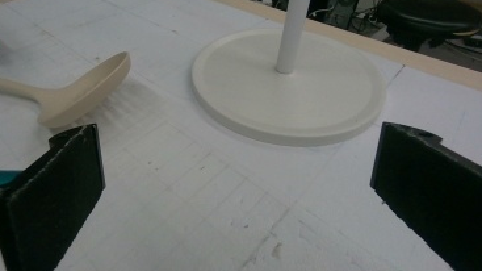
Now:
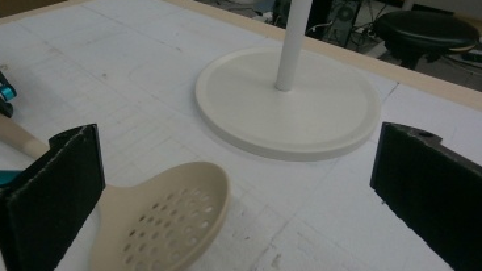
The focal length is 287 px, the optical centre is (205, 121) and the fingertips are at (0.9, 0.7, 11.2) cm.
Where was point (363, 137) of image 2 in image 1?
[367, 121]
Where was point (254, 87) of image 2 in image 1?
[253, 70]
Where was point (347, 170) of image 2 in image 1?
[351, 155]
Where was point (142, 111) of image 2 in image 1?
[136, 95]
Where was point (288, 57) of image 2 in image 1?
[289, 37]
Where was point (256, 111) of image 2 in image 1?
[256, 94]
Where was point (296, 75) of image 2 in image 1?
[297, 58]
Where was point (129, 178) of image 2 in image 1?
[122, 165]
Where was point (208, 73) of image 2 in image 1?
[205, 55]
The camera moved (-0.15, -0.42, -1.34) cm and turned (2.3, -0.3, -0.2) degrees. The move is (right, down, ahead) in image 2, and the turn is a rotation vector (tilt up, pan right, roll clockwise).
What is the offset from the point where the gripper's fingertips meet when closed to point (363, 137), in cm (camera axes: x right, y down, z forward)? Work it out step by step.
Same point in image 1: (367, 121)
Lens distortion: small
With the camera's turn undone = (367, 121) rotated by (-2.3, 0.3, 0.2) degrees = (369, 133)
Parallax in x = 369 - 363 = 6 px, too small to triangulate
Depth ≈ 26.7 cm
Right of the camera = (x - centre x) × depth / focal length = (363 - 205) × 26.7 / 287 = 14.7 cm
Down from the camera = (y - centre y) × depth / focal length = (137 - 121) × 26.7 / 287 = 1.5 cm
From the fingertips = (right, down, depth) - fingertips = (14.7, 1.5, 26.7) - (0.9, 0.7, 11.2) = (13.8, 0.8, 15.5) cm
Between the fingers? no
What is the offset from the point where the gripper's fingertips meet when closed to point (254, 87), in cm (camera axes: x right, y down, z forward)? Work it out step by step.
Same point in image 1: (253, 70)
Lens distortion: small
With the camera's turn undone = (253, 70) rotated by (-2.3, 0.3, 0.2) degrees = (254, 82)
Parallax in y = 82 - 87 = -5 px, too small to triangulate
Depth ≈ 33.4 cm
Right of the camera = (x - centre x) × depth / focal length = (254 - 205) × 33.4 / 287 = 5.7 cm
Down from the camera = (y - centre y) × depth / focal length = (87 - 121) × 33.4 / 287 = -4.0 cm
From the fingertips = (right, down, depth) - fingertips = (5.7, -4.0, 33.4) - (0.9, 0.7, 11.2) = (4.8, -4.7, 22.2) cm
Between the fingers? no
